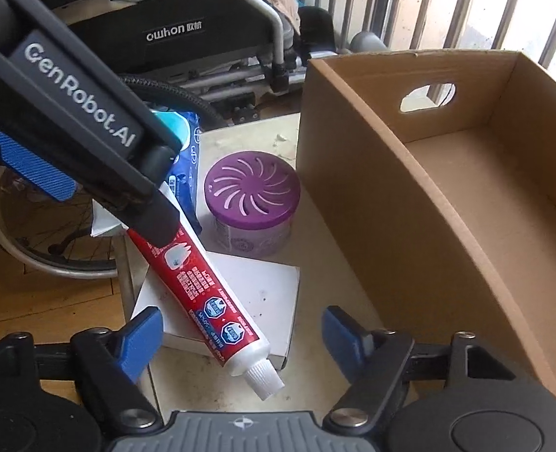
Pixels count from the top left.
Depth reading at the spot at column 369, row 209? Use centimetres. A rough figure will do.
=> 23
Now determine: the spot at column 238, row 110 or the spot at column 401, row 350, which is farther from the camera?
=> spot at column 238, row 110
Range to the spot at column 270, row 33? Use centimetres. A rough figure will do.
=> 55
